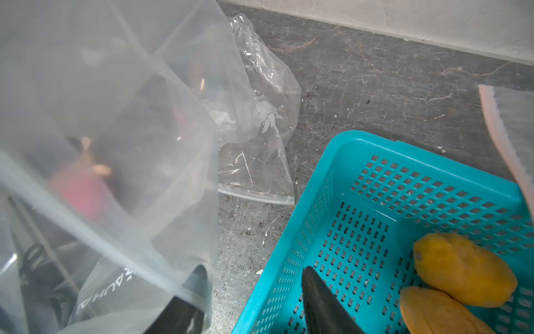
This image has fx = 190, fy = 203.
Where's the basket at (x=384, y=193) relative to the claw, left or right? Reply in plain English.
=> The answer is right.
fingertips to the basket, forward component along the gripper's pointing direction only in cm? No need to be exact. Reply in plain English.
=> About 14 cm along the axis.
